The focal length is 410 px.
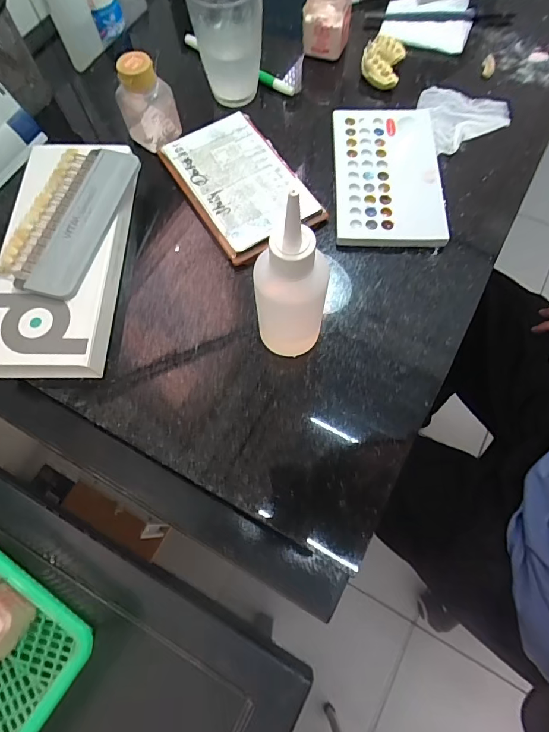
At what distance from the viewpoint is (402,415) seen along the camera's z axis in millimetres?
302

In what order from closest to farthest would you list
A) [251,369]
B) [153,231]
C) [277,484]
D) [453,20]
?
[277,484], [251,369], [153,231], [453,20]

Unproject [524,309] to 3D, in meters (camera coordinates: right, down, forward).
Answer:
(0.393, -0.088, 0.645)

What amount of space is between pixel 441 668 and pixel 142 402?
963 mm

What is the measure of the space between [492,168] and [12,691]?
58.6 centimetres

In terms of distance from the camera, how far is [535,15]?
17.83 inches

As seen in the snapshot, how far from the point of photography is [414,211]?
35.5 cm

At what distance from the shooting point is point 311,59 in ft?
1.44

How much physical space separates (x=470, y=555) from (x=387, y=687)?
0.62 metres

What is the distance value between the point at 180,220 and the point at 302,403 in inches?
8.15

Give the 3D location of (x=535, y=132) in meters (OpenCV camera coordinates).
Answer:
(0.252, -0.225, 0.396)

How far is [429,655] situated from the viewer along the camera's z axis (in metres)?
0.89

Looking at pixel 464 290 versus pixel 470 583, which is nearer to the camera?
pixel 464 290

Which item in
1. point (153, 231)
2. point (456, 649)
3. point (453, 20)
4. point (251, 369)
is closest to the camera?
point (251, 369)

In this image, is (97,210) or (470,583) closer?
(97,210)

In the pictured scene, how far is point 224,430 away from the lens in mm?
302

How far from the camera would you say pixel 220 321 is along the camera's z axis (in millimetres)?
335

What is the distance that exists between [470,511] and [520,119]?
43.5 centimetres

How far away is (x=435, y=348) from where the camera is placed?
1.048 feet

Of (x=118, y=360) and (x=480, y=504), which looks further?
(x=480, y=504)

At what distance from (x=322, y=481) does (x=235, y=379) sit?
3.89 inches

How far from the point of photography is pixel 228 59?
0.38 metres

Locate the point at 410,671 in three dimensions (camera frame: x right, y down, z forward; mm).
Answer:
(294, 661, 889)
